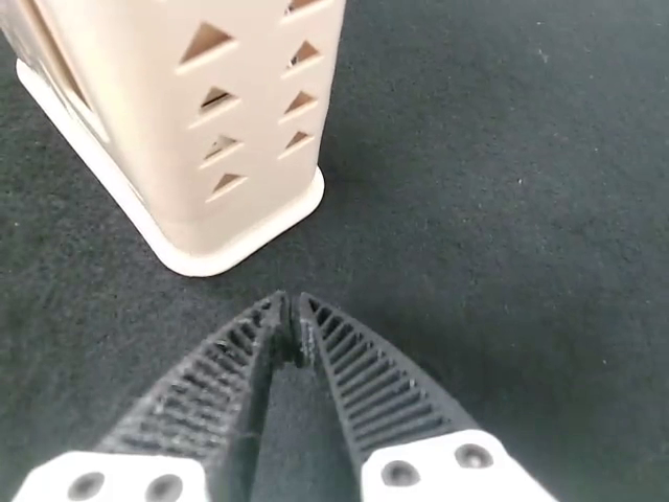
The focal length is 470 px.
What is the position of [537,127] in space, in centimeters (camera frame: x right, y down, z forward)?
(9.6, -5.3, 21.7)

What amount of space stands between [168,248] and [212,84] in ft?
0.258

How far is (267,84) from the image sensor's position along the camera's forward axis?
115mm

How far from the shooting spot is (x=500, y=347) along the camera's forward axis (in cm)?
16.7

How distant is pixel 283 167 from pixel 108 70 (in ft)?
0.222

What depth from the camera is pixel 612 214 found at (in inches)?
7.83

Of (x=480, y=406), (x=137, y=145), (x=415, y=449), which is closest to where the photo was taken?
(x=415, y=449)

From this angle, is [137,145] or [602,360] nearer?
[137,145]

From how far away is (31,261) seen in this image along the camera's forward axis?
163mm

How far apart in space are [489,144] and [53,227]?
0.583 feet

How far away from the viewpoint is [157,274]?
0.166 metres

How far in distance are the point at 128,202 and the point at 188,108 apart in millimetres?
85

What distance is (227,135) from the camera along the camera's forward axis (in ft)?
0.389

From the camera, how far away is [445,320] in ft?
0.555

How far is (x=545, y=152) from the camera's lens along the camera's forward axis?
0.211m

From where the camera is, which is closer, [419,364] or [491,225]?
[419,364]

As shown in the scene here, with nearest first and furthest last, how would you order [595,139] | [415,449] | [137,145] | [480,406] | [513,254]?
[415,449] < [137,145] < [480,406] < [513,254] < [595,139]

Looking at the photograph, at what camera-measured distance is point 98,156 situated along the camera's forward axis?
0.586ft

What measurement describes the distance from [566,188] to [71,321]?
0.646 ft

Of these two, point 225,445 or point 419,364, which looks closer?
point 225,445

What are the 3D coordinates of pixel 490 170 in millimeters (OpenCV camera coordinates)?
(69, -31, 203)

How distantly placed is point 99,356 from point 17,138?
0.097 m

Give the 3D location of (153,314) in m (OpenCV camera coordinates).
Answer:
(-0.059, 0.024, 0.160)
